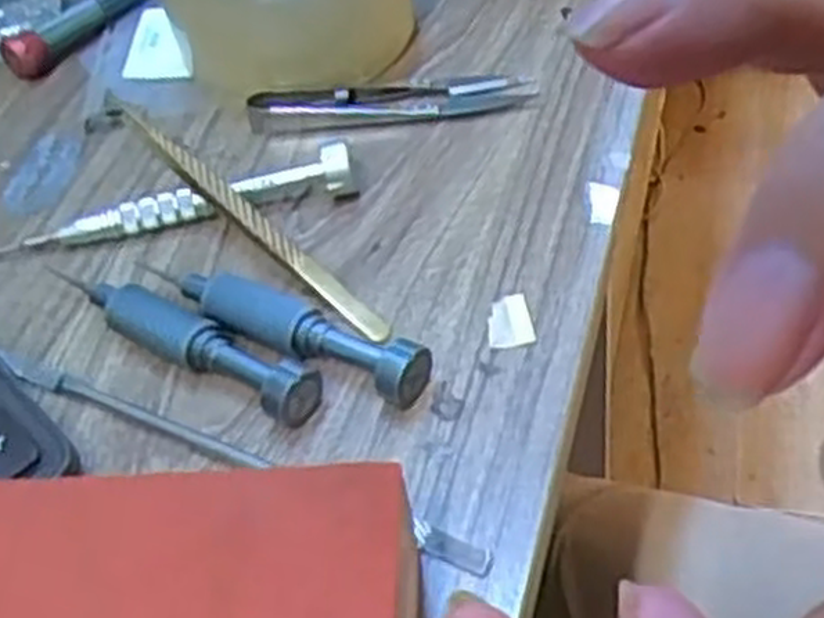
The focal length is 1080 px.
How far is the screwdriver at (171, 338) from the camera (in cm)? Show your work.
Edges: (50, 271), (321, 403)
True size across the view ~ 9.0 cm
Apparent size = sqrt((321 - 50)**2 + (403 - 271)**2) = 301 px
Distance from the camera = focal length * true size / apparent size = 1080 * 9.0 / 301 = 32.3 cm
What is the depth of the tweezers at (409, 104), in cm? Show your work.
Edges: (248, 115), (537, 93)
True size across the view ~ 10.8 cm
Apparent size = sqrt((537 - 248)**2 + (115 - 93)**2) = 290 px
Distance from the camera = focal length * true size / apparent size = 1080 * 10.8 / 290 = 40.2 cm
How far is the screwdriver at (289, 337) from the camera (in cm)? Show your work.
Edges: (144, 264), (420, 394)
True size across the view ~ 9.1 cm
Apparent size = sqrt((420 - 144)**2 + (394 - 264)**2) = 305 px
Distance from the camera = focal length * true size / apparent size = 1080 * 9.1 / 305 = 32.2 cm
